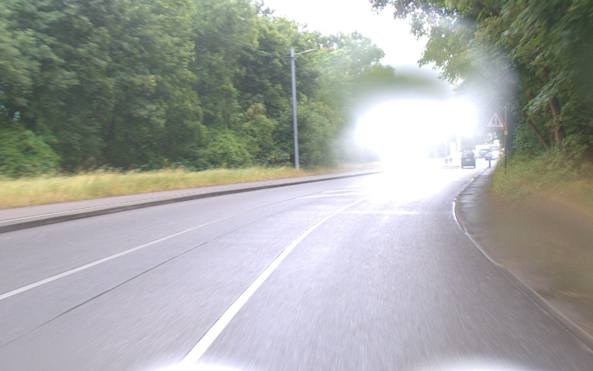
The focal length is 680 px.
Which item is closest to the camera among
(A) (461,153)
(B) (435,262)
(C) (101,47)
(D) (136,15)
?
(B) (435,262)

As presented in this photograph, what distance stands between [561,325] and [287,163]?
142ft

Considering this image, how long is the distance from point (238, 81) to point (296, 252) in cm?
4185

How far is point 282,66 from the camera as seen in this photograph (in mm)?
51264

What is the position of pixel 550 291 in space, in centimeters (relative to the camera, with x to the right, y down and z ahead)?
(289, 115, 758)

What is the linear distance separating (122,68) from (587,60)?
2740 cm

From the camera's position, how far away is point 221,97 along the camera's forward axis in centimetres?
5527

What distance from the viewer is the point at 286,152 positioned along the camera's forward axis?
4993 cm

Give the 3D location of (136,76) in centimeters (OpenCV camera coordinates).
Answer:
(-810, -528, 3460)

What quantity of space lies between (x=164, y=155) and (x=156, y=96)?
3390mm

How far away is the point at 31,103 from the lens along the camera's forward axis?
2877cm

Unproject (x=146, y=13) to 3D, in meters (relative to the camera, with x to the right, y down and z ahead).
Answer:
(-7.79, -8.51, 35.26)

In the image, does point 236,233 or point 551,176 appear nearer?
point 236,233

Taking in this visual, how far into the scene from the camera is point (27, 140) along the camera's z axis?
27.6m

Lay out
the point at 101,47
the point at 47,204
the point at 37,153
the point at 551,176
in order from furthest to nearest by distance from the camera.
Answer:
1. the point at 101,47
2. the point at 37,153
3. the point at 47,204
4. the point at 551,176

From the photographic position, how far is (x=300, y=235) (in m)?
13.7

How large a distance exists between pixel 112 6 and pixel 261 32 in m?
19.8

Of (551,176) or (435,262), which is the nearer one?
(435,262)

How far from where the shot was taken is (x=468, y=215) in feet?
56.2

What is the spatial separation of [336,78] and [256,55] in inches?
782

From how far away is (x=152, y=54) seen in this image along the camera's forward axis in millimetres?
37967

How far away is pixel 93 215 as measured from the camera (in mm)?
17176

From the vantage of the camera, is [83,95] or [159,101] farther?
[159,101]
